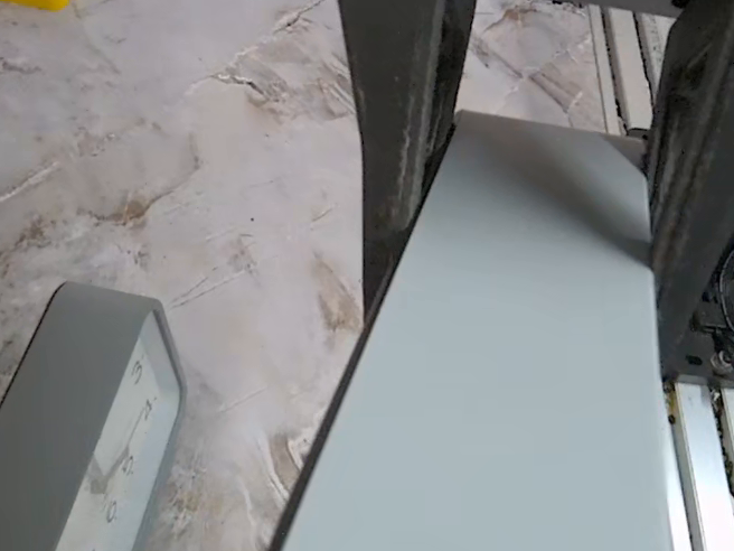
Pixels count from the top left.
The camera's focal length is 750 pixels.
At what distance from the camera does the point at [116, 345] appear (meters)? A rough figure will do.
0.32
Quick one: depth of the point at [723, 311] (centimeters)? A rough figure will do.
48
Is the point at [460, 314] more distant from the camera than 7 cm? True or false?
true
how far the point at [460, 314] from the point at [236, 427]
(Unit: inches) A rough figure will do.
13
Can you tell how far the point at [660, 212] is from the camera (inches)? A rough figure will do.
5
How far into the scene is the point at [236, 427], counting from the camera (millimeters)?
411
